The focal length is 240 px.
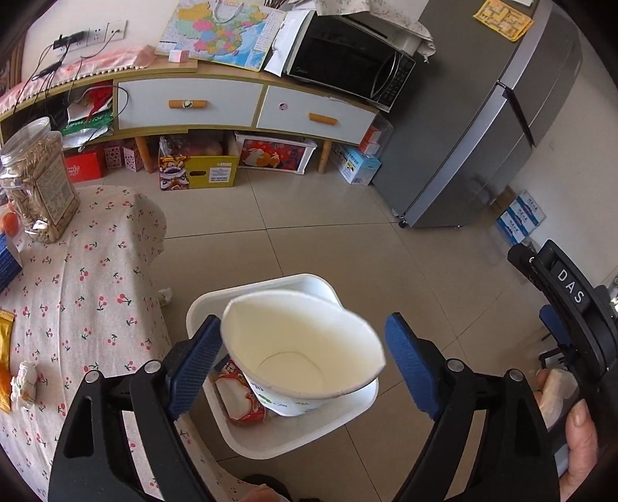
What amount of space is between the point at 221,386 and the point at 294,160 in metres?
0.886

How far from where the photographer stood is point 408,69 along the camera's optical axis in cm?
62.1

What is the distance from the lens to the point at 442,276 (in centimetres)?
95.3

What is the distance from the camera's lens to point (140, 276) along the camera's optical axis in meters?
0.234

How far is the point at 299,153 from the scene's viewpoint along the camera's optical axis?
94.0cm

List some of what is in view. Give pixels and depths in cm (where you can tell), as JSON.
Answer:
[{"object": "paper cup", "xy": [304, 353], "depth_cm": 13.5}, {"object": "white bin", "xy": [270, 435]}]

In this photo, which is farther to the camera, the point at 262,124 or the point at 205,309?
the point at 262,124

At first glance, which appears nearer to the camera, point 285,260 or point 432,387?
point 432,387

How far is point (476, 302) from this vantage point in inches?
37.15

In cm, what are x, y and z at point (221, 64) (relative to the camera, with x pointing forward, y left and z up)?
(59.9, 29.2, 67.6)

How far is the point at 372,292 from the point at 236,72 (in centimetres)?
86.5

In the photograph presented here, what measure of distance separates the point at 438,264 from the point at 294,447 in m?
1.033

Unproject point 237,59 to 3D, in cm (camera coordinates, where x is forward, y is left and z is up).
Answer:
(60.3, 23.5, 69.2)

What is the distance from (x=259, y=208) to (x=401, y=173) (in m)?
0.666

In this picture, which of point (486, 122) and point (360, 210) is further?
point (360, 210)

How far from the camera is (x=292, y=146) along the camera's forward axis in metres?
0.904

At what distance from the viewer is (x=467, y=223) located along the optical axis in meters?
1.317

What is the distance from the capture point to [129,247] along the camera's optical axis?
0.787 feet
